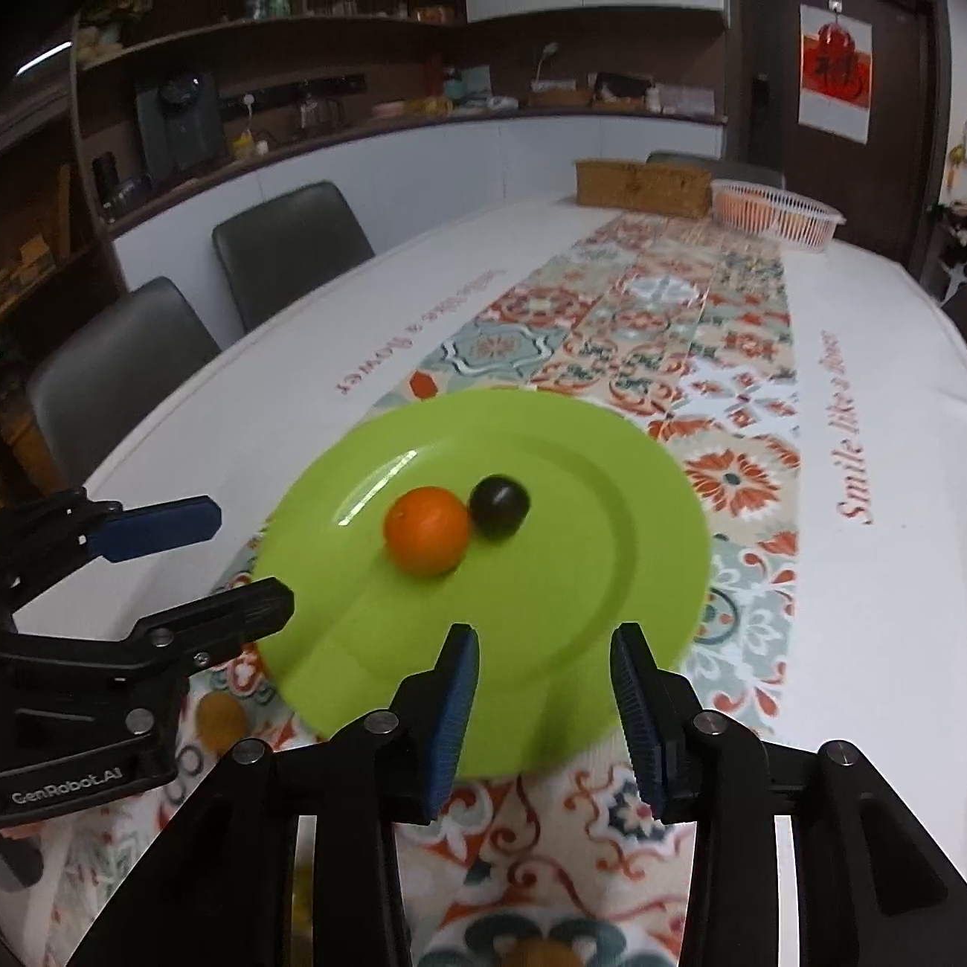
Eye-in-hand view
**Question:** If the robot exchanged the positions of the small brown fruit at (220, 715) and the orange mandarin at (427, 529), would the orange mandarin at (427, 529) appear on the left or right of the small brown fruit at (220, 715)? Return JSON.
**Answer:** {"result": "left"}

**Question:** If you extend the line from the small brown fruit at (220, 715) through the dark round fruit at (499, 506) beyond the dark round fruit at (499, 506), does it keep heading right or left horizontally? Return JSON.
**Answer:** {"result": "right"}

